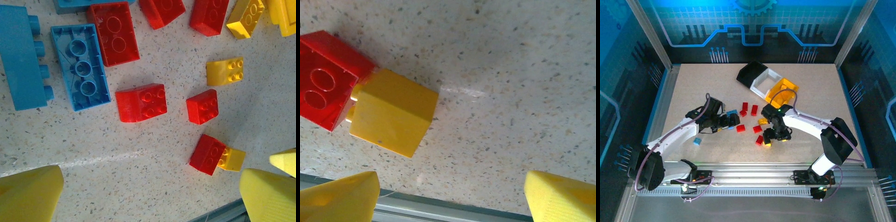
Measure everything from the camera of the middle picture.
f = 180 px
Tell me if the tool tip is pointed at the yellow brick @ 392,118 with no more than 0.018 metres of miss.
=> no
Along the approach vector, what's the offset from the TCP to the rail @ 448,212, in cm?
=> 6 centimetres
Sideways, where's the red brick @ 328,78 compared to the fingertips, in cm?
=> left: 7 centimetres
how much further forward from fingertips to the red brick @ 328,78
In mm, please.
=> 25 millimetres
